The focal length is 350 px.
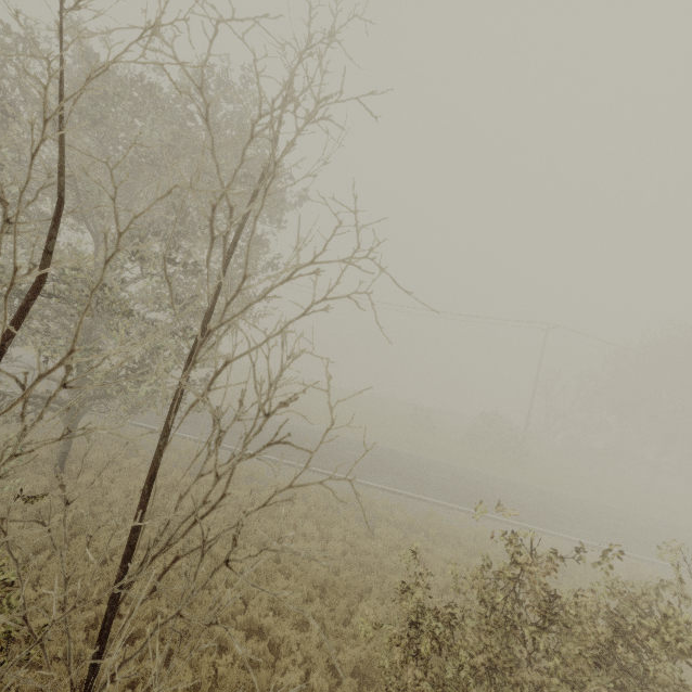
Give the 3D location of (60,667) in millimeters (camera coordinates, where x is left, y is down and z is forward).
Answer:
(4883, 5496, 5928)

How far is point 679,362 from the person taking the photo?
26.9 metres

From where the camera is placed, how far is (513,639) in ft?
19.4

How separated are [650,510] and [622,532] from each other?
9222 mm

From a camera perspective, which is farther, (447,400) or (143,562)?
(447,400)

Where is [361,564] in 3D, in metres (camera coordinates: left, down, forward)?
(-0.52, 7.22, 11.46)

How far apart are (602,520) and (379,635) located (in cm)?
1780

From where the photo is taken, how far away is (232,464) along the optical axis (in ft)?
12.1

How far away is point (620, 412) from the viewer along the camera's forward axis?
91.3 ft

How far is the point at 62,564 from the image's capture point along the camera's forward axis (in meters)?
3.88

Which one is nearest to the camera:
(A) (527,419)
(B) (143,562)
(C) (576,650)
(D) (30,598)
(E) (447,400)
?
(B) (143,562)

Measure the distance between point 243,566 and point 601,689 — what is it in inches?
313

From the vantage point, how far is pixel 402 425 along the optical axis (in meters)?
32.5

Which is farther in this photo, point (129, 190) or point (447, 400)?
point (447, 400)

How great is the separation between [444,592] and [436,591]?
504mm

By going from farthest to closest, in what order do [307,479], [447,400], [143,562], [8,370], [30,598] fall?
1. [447,400]
2. [8,370]
3. [307,479]
4. [30,598]
5. [143,562]

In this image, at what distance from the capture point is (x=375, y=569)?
35.0ft

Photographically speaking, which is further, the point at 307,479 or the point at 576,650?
the point at 307,479

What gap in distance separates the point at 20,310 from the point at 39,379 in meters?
0.59

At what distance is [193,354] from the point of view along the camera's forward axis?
3935mm

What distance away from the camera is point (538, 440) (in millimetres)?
29764
